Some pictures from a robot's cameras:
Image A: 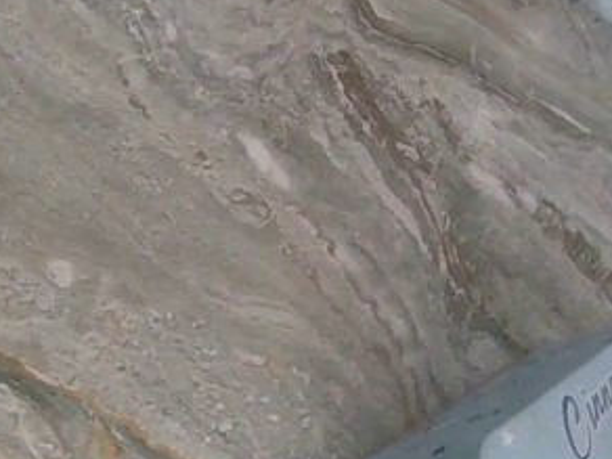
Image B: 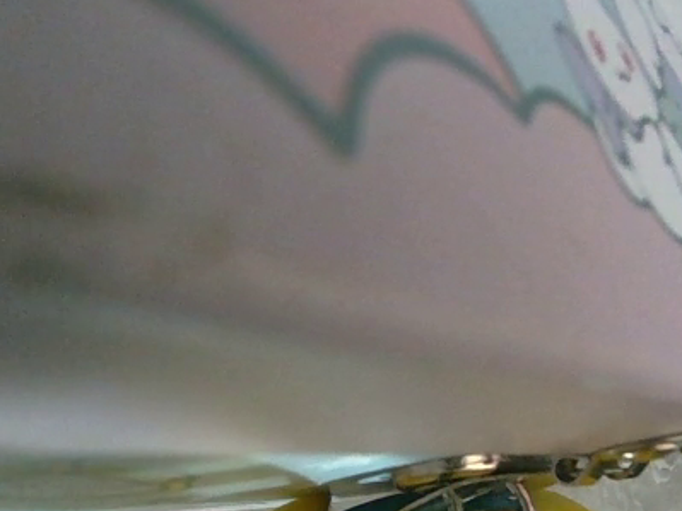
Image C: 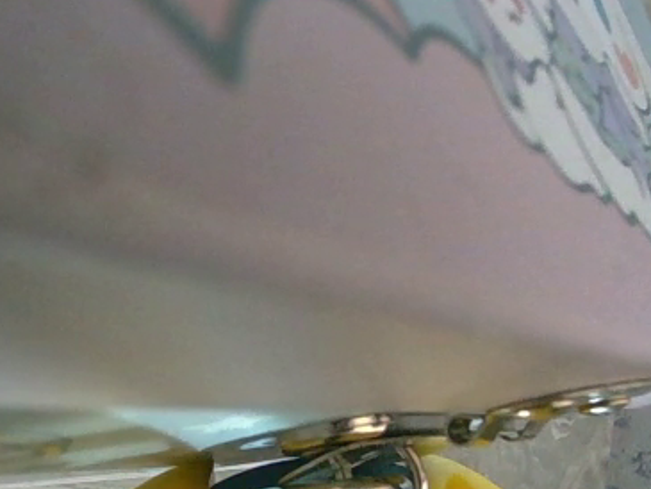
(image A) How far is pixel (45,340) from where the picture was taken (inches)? 10.8 inches
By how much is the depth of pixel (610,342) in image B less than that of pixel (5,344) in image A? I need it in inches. 8.0 inches
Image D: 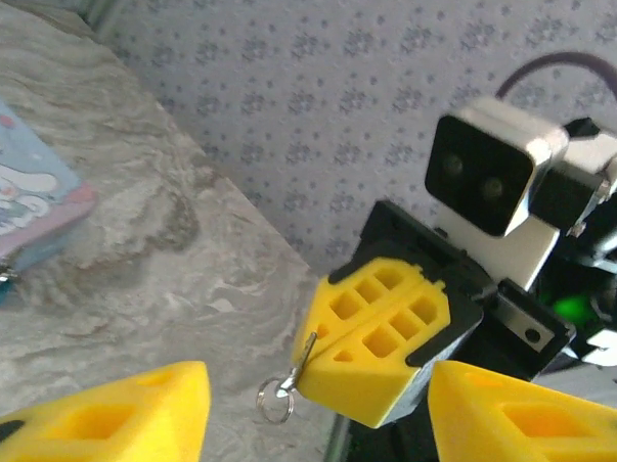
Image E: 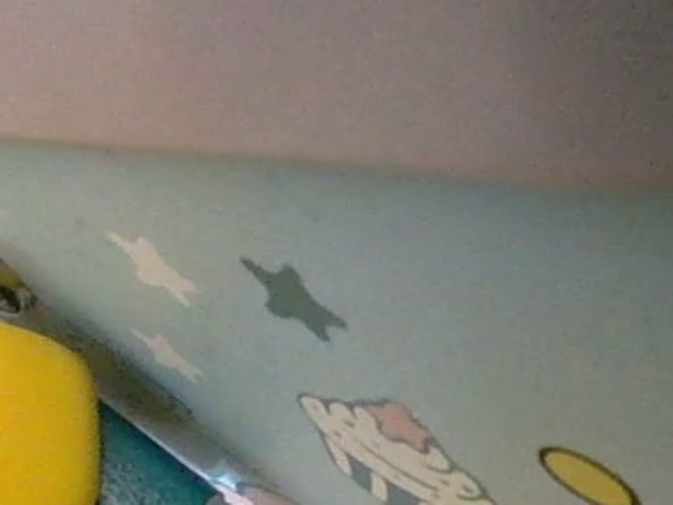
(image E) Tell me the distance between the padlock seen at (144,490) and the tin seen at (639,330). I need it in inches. 2.1 inches
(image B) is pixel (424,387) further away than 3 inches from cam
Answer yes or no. no
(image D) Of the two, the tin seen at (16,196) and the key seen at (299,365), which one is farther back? the tin
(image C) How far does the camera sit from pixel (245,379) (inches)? 2.3 inches
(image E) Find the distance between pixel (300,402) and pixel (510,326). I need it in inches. 1.0 inches
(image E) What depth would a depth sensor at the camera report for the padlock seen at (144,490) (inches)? 3.2 inches
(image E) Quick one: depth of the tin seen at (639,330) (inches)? 1.7 inches
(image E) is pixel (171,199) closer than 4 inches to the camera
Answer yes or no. yes
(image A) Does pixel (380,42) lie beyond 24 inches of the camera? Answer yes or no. no
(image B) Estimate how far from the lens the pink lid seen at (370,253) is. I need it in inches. 1.8 inches
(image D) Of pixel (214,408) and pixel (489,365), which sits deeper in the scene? pixel (214,408)
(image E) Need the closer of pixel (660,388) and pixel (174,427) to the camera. pixel (660,388)
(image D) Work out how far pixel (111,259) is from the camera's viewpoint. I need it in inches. 16.1 inches
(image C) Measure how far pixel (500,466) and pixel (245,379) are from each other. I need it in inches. 14.1 inches
